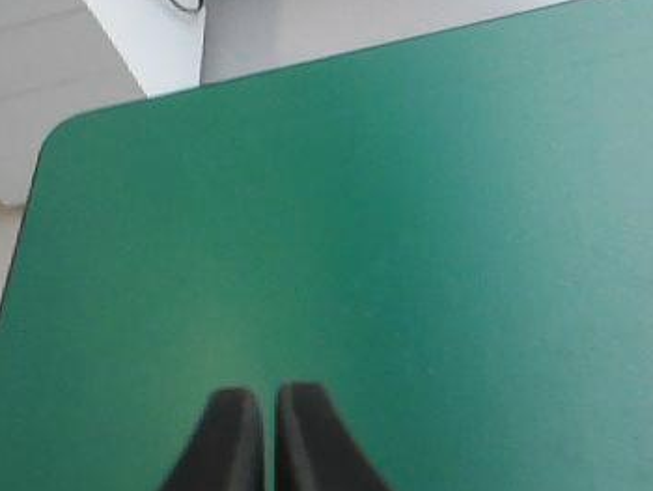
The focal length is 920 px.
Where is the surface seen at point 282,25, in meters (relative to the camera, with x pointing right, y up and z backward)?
(-0.093, 0.468, -1.938)

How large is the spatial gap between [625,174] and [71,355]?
31.4cm

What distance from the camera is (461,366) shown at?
1.486 ft

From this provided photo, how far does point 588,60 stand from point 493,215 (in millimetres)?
116

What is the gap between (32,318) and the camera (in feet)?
1.772

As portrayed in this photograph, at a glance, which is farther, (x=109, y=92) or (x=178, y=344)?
(x=109, y=92)

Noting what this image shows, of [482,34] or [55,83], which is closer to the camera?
[482,34]

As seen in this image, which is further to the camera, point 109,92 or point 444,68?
point 109,92

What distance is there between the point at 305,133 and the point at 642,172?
194mm

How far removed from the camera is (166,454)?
0.461 meters

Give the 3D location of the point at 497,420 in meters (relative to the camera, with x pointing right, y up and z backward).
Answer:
(0.077, -0.080, -0.433)

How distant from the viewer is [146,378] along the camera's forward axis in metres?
0.492

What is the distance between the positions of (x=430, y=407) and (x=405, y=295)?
6.4cm

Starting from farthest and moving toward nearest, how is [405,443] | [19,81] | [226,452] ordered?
1. [19,81]
2. [405,443]
3. [226,452]

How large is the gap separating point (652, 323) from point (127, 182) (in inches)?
12.64

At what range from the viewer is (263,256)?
522 mm

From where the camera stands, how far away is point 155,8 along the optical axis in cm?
176.0

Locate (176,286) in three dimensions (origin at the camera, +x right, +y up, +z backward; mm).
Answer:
(-86, -24, -527)

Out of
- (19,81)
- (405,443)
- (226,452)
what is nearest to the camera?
(226,452)

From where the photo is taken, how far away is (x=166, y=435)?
0.466 metres

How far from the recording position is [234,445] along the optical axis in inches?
3.91

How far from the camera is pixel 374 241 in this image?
0.508 meters
